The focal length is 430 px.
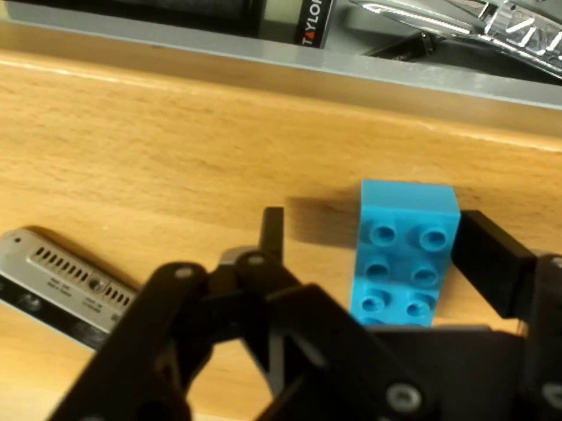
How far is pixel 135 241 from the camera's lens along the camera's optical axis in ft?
0.639

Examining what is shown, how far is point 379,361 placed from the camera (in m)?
0.073

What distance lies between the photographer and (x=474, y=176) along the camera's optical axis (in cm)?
15.6

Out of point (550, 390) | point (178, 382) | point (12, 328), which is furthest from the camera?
point (12, 328)

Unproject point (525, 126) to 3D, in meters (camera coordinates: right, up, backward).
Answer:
(0.088, 0.030, -0.153)

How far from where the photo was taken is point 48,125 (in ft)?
0.553

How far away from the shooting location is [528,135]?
147mm

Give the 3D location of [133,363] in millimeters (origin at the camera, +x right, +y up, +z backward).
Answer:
(-28, -29, -83)

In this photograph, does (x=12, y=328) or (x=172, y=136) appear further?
(x=12, y=328)

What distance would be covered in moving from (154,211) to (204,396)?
129 mm

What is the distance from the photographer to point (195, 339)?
113 mm

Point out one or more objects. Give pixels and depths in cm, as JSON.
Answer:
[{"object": "blue block", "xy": [404, 251], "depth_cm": 15.2}, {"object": "wooden counter", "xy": [153, 164], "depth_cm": 17.2}]

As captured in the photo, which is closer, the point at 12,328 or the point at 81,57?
the point at 81,57

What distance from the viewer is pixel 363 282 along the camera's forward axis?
16.0 centimetres

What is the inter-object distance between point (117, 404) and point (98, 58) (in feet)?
0.437

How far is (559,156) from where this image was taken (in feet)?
0.482

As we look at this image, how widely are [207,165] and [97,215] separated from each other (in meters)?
0.059

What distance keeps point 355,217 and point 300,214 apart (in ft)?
0.073
